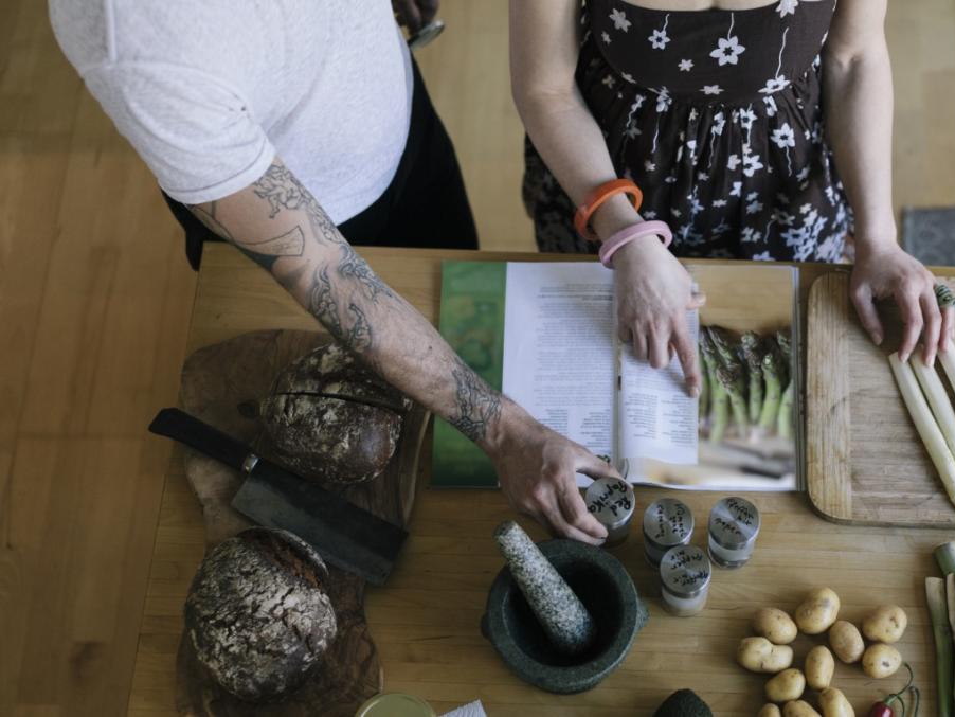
**Question:** Would you mind estimating how wide the round loaf of bread @ <259, 613> is?
(A) 0.11 meters (B) 0.18 meters (C) 0.06 meters (D) 0.30 meters
**Answer:** (B) 0.18 meters

**Question:** Quick question, how long is the open cookbook @ <624, 391>?
(A) 0.21 meters (B) 0.30 meters (C) 0.45 meters
**Answer:** (C) 0.45 meters

**Question:** The cookbook page @ <563, 348>: how long?
(A) 0.13 meters (B) 0.28 meters
**Answer:** (B) 0.28 meters

**Question:** How much does the kitchen knife @ <292, 500> measure along its longest side?
(A) 0.32 meters (B) 0.18 meters
**Answer:** (A) 0.32 meters

**Question:** Do you think the round loaf of bread @ <259, 613> or the cookbook page @ <563, 348> is closer to the camera?
(A) the round loaf of bread (B) the cookbook page
**Answer:** (A) the round loaf of bread

**Question:** How much is the distance from the round loaf of bread @ <259, 613> to the cookbook page @ <563, 348>?
(A) 0.49 meters (B) 0.73 meters
**Answer:** (A) 0.49 meters

